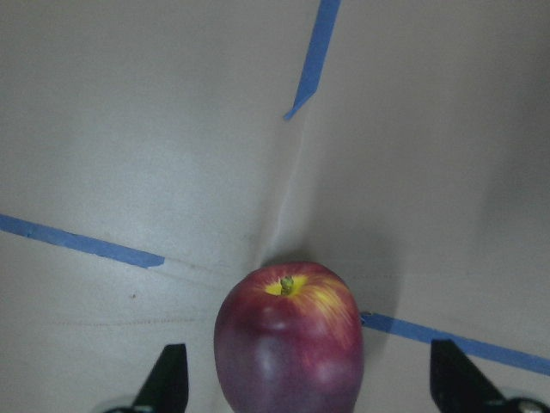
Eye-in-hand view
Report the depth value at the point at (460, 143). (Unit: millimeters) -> Roughly 212 millimeters from the viewpoint.
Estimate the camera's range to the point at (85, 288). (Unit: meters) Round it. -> Its depth is about 0.24 meters.
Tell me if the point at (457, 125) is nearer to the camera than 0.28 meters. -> Yes
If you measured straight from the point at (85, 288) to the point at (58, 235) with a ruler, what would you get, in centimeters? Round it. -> They're about 4 centimeters apart.
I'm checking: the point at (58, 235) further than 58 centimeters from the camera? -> No
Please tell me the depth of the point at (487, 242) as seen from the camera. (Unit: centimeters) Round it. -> It's 22 centimeters away.
